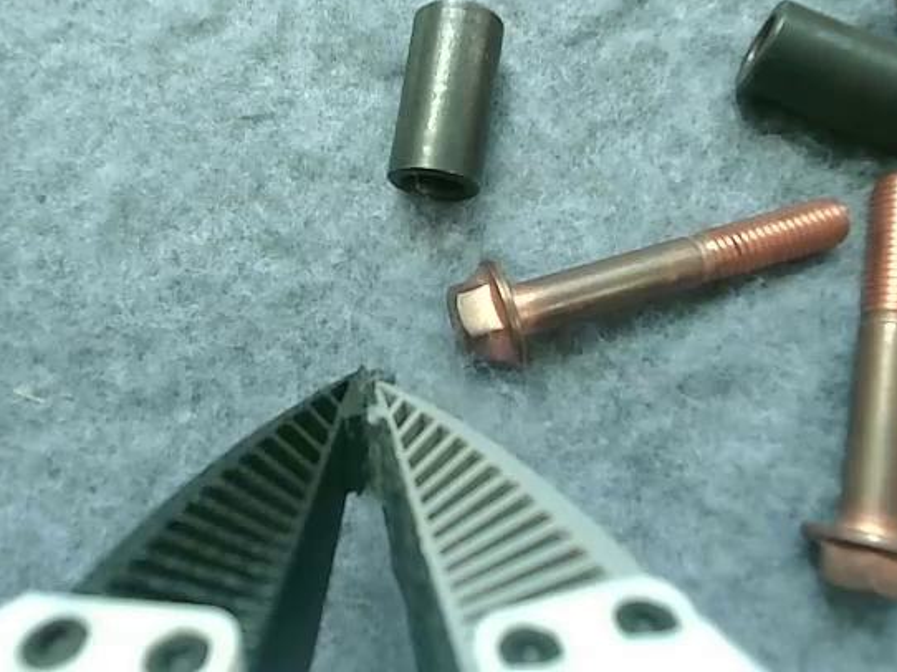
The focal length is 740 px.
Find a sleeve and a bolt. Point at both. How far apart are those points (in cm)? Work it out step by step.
Sleeve: pixel (447, 98), depth ≈ 13.6 cm
Bolt: pixel (642, 277), depth ≈ 13.3 cm
Difference across the image ≈ 4.7 cm
Depth difference = 13.6 − 13.3 = 0.3 cm
Distance = √(difference across the image² + depth difference²) = √(4.7² + 0.3²) = 4.7 cm
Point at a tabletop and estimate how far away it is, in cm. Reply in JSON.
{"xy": [98, 124], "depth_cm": 15.4}
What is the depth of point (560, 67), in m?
0.15
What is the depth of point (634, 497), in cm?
13.5
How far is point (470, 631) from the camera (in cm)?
7.4
